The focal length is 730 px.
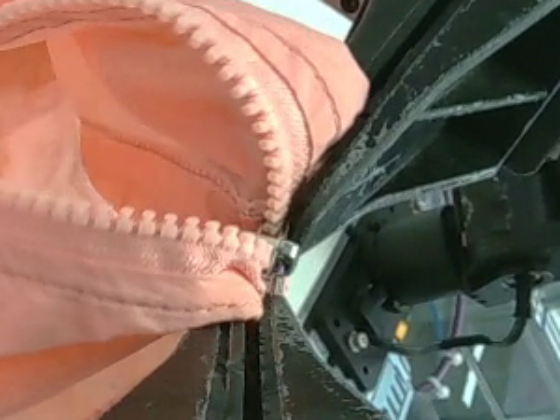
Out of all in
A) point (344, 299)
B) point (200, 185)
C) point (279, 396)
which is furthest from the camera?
point (344, 299)

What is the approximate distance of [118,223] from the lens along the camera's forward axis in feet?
0.418

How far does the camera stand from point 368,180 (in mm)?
150

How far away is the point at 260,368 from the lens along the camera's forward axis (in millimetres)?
103

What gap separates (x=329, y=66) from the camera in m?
0.137

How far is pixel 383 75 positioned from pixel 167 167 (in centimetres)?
4.9

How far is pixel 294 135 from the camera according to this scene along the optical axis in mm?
134

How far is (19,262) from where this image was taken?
13.7cm

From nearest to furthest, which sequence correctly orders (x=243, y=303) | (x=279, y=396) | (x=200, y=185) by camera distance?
(x=279, y=396), (x=243, y=303), (x=200, y=185)

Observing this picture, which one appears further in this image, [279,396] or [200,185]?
[200,185]

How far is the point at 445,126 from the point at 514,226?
0.282 m

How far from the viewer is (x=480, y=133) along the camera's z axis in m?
0.184

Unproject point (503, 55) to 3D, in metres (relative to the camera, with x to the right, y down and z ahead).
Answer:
(0.051, -0.036, 0.171)

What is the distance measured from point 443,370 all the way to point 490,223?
17.4 centimetres

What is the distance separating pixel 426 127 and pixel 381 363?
0.361 m

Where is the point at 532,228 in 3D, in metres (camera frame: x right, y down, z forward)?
(0.150, 0.011, 0.439)

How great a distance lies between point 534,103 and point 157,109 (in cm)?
9.0

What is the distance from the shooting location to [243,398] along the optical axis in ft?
0.310

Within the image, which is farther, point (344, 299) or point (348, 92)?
point (344, 299)

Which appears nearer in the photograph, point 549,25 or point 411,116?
point 411,116

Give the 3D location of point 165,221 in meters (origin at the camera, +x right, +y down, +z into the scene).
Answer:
(-0.020, 0.002, 0.125)

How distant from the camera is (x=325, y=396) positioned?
0.297 ft
